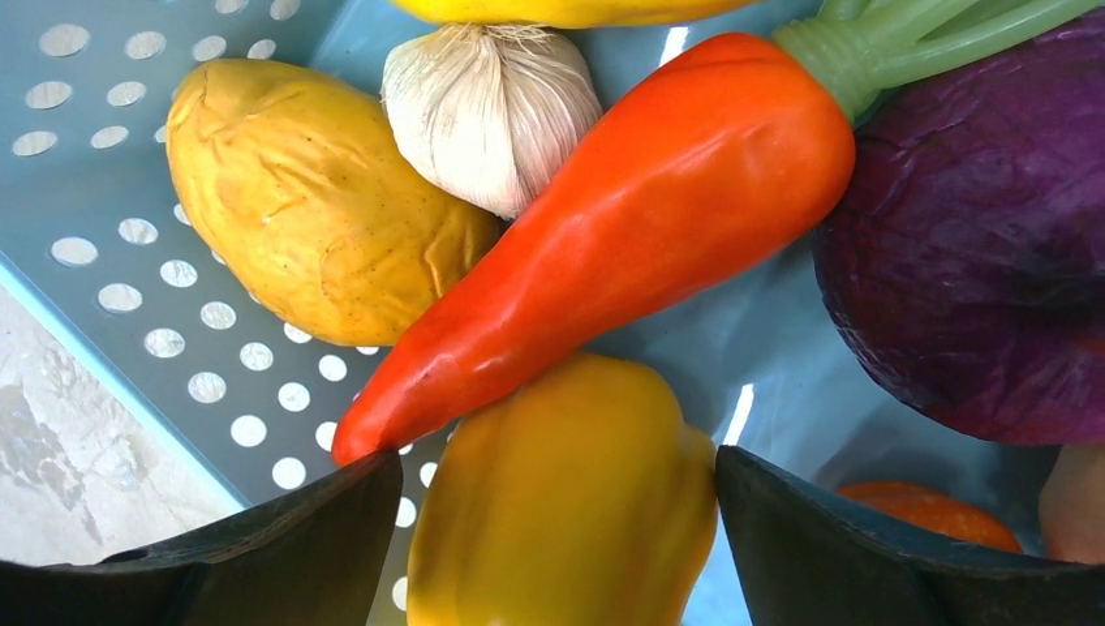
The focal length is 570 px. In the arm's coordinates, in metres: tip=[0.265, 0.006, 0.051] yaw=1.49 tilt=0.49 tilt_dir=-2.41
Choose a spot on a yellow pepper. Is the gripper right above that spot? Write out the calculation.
Yellow pepper: at (566, 528)
Spot straight below the gripper: (553, 459)
Offset right in the picture ≈ 0.014 m
Offset up in the picture ≈ 0.007 m, ignoring height (the point only appears below the landing spot because of the viewpoint)
Picture right, in the arm's axes = (cos(yaw), sin(yaw)) = (cos(1.49), sin(1.49)) = (0.081, 0.997)
Picture up, in the arm's axes = (-sin(yaw), cos(yaw)) = (-0.997, 0.081)
Move = offset right × picture right + offset up × picture up = 0.014 × (0.081, 0.997) + 0.007 × (-0.997, 0.081) = (-0.006, 0.015) m
Target = tip + move = (0.265, 0.006) + (-0.006, 0.015) = (0.259, 0.021) m
Length of the move = √((-0.006)² + 0.015²) = 0.016 m
Lined up (within 0.02 m)? 0.016 < 0.02, so yes
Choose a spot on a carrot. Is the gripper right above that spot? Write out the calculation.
Carrot: at (704, 175)
Spot straight below the gripper: (553, 459)
Offset right in the picture ≈ 0.032 m
Offset up in the picture ≈ 0.075 m
Picture right, in the arm's axes = (cos(yaw), sin(yaw)) = (cos(1.49), sin(1.49)) = (0.081, 0.997)
Picture up, in the arm's axes = (-sin(yaw), cos(yaw)) = (-0.997, 0.081)
Move = offset right × picture right + offset up × picture up = 0.032 × (0.081, 0.997) + 0.075 × (-0.997, 0.081) = (-0.072, 0.038) m
Target = tip + move = (0.265, 0.006) + (-0.072, 0.038) = (0.193, 0.044) m
Length of the move = √((-0.072)² + 0.038²) = 0.081 m
Lined up (within 0.02 m)? 0.081 ≥ 0.02, so no
